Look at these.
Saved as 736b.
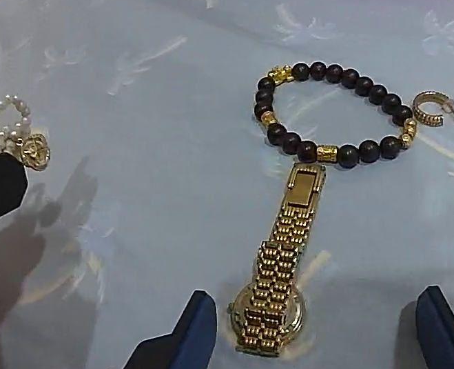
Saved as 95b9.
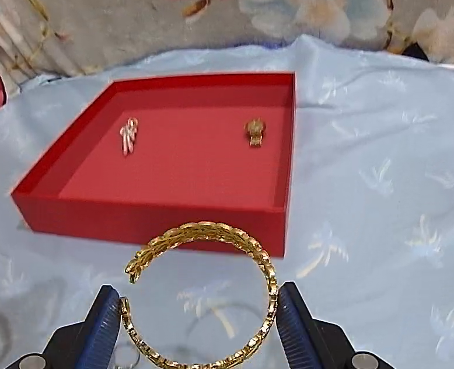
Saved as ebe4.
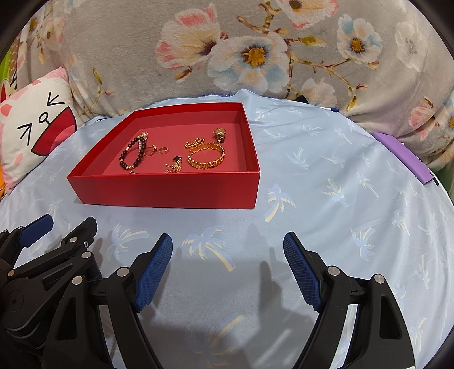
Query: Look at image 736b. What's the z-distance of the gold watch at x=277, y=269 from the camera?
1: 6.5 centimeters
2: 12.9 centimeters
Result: 2
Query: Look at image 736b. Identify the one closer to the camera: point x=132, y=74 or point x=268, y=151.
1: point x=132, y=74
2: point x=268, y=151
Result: 2
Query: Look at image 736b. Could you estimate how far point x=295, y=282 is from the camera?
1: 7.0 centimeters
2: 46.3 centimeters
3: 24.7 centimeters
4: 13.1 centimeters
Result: 4
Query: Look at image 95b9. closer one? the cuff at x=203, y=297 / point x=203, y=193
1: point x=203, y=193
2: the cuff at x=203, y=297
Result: 2
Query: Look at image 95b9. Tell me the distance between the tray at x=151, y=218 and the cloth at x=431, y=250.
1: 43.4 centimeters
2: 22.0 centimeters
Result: 2
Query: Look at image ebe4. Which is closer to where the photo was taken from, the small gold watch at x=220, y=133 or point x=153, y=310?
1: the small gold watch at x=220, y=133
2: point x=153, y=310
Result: 2
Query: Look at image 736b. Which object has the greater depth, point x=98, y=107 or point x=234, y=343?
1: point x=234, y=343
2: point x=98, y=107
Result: 2
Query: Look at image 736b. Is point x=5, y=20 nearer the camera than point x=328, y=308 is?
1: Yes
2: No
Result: 2
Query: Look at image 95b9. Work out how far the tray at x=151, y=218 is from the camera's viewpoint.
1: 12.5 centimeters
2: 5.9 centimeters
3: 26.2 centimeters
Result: 3
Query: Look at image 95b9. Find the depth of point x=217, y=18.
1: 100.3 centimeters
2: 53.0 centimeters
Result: 2
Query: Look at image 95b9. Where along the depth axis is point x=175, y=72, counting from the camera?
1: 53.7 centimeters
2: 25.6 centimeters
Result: 1
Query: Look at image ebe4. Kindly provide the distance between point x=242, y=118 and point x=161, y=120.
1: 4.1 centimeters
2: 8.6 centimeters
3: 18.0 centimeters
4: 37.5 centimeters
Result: 3
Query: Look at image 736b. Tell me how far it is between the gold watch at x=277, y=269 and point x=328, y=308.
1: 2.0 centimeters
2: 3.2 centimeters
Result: 1
